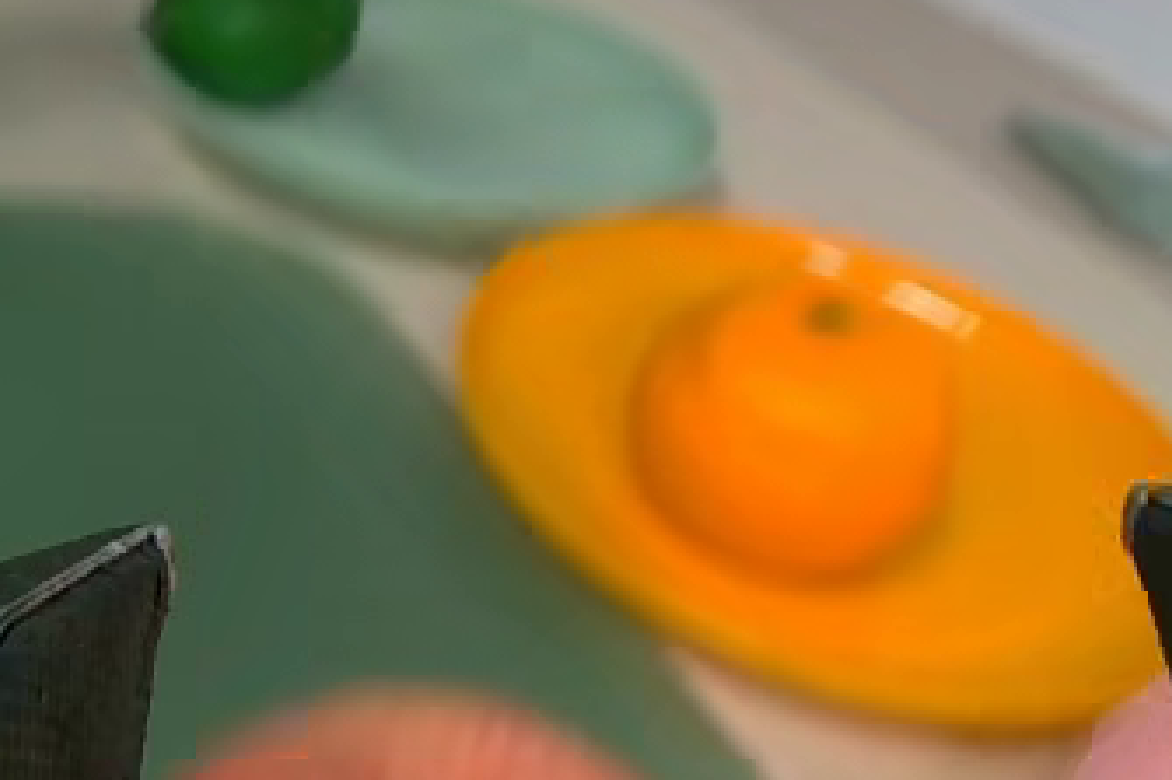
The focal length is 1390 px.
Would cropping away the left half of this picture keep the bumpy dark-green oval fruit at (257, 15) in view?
No.
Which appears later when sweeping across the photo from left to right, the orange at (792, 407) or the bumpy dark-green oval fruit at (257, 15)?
The orange.
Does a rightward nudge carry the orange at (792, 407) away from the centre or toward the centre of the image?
Away from the centre.
